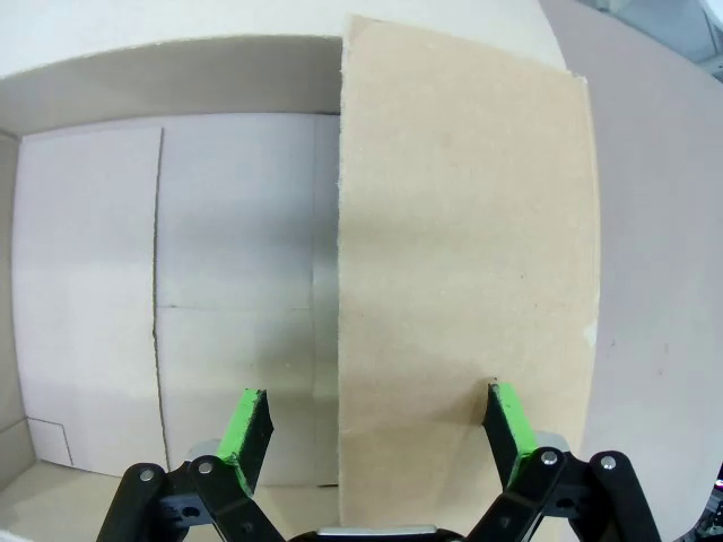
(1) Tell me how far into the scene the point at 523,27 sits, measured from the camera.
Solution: 169 millimeters.
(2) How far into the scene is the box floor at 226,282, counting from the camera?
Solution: 241 millimeters.
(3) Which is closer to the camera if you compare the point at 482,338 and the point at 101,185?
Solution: The point at 482,338.
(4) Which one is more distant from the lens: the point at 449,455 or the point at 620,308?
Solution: The point at 620,308.
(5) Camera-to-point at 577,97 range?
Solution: 156 millimeters.
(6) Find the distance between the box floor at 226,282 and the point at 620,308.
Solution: 302 millimeters.
